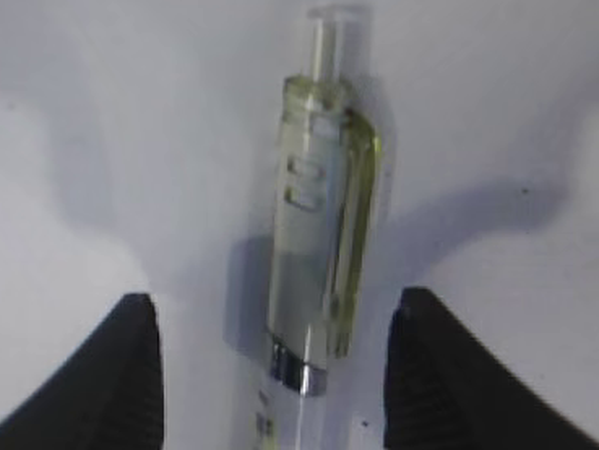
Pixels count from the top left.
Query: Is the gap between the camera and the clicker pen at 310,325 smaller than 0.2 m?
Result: yes
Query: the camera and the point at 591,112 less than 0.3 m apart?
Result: yes
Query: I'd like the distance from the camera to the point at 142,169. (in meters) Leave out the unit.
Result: 0.132
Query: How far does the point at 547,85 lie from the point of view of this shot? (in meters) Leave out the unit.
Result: 0.127
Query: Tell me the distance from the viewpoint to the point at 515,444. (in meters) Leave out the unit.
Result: 0.081
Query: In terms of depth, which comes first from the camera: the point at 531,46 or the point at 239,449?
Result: point at 531,46
